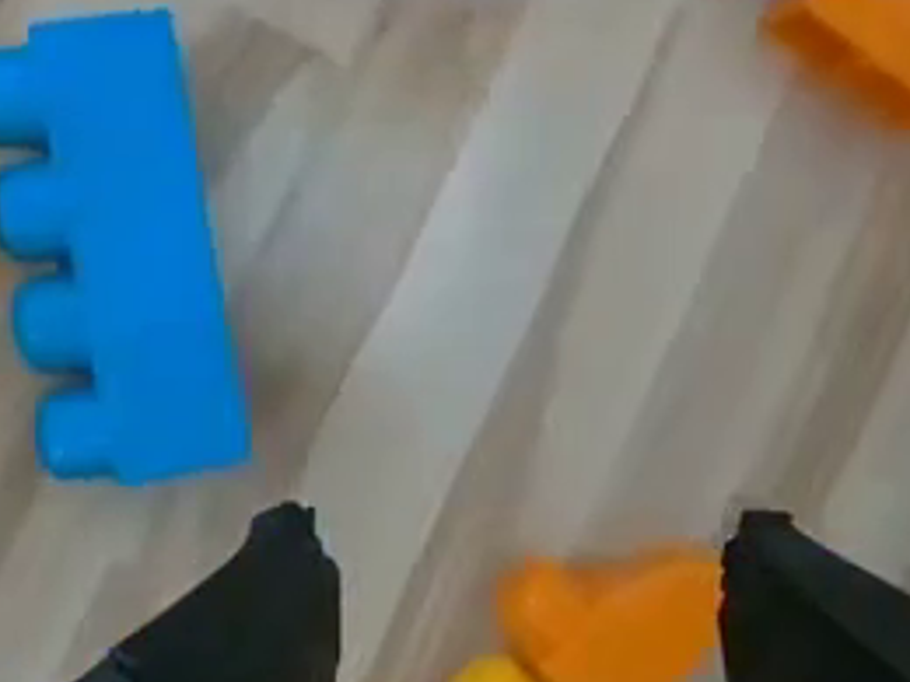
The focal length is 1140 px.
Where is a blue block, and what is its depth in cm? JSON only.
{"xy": [75, 92], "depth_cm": 30.4}
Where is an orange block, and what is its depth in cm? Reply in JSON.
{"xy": [610, 627], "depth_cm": 34.5}
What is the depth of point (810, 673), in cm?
8.5
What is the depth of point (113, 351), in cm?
30.9
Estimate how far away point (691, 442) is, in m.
0.38
